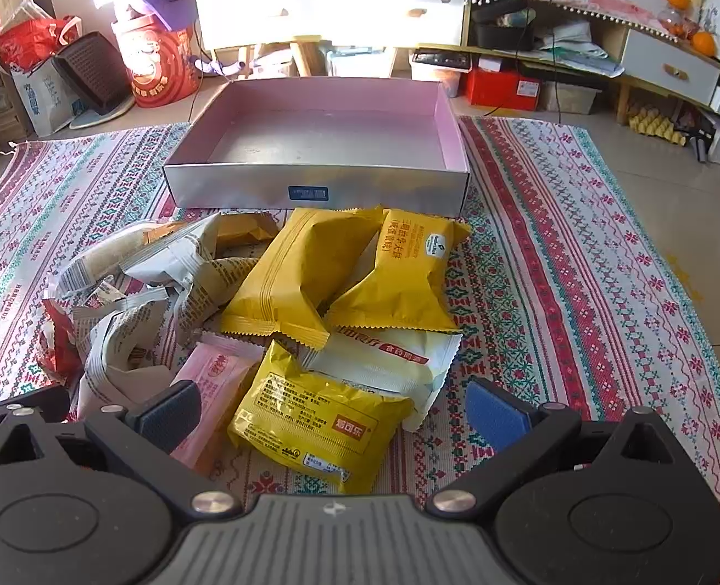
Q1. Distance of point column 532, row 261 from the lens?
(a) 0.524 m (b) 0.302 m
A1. b

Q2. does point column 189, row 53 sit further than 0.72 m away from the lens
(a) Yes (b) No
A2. a

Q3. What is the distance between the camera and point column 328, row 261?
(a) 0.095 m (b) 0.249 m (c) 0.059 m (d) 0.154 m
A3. b

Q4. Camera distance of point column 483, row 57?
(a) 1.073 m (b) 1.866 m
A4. a

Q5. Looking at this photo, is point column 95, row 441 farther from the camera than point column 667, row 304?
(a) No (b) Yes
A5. a

